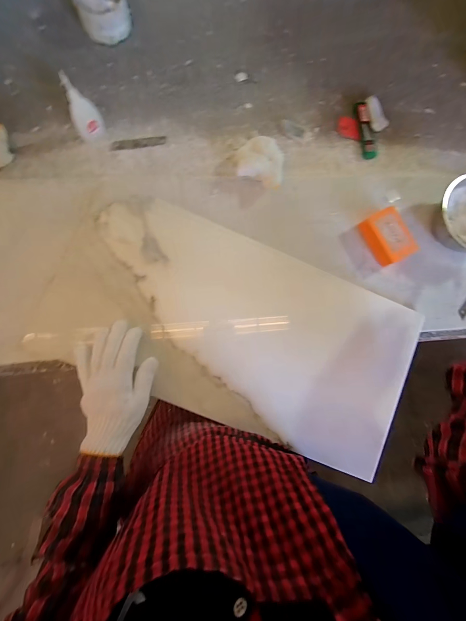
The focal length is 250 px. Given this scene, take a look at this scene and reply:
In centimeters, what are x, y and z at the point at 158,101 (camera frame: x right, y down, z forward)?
(-14.0, -39.3, 46.2)

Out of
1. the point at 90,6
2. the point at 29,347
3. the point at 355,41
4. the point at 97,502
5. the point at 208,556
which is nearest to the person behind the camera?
the point at 208,556

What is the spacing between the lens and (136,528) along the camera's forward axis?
0.203 metres

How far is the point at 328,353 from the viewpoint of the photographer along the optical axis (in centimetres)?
44.0

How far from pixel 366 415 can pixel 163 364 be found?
1.160ft

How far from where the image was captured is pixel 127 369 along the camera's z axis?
1.185 ft

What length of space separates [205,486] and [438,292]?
0.514 m

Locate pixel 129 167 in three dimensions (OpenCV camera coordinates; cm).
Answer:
(-18.4, -25.4, 43.7)

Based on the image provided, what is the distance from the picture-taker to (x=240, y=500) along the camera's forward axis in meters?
0.234

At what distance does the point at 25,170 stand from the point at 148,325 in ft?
1.133

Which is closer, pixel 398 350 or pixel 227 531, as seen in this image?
pixel 227 531

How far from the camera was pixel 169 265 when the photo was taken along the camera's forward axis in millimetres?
416

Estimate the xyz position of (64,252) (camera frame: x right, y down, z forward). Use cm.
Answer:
(-27.6, -9.6, 40.5)

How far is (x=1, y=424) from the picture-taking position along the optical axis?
49.65 inches

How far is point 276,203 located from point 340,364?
31.2 cm

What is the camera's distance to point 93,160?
43.5cm

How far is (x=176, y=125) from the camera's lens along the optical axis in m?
0.460

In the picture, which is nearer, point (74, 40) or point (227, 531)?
point (227, 531)

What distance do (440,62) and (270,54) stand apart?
1.250 ft

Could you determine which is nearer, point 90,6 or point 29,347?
point 29,347

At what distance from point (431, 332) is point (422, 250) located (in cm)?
15.5

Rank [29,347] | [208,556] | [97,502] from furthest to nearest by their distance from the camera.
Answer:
1. [29,347]
2. [97,502]
3. [208,556]

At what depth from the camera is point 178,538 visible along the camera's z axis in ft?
0.591
